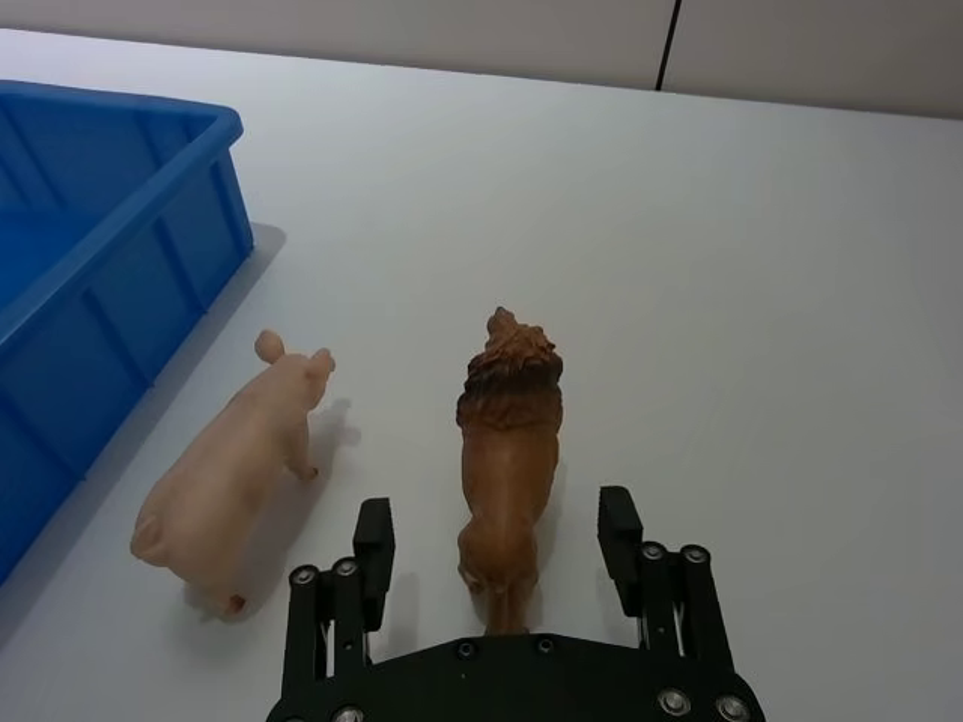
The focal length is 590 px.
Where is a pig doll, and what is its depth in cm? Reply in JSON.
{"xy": [233, 483], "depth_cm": 17.6}
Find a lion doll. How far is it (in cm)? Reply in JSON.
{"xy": [507, 427], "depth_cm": 17.2}
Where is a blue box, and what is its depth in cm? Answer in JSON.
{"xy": [127, 113], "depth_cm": 28.3}
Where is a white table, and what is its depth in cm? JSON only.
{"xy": [781, 242], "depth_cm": 34.4}
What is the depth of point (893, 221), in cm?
36.0
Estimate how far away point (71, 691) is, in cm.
17.6
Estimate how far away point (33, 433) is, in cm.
19.6
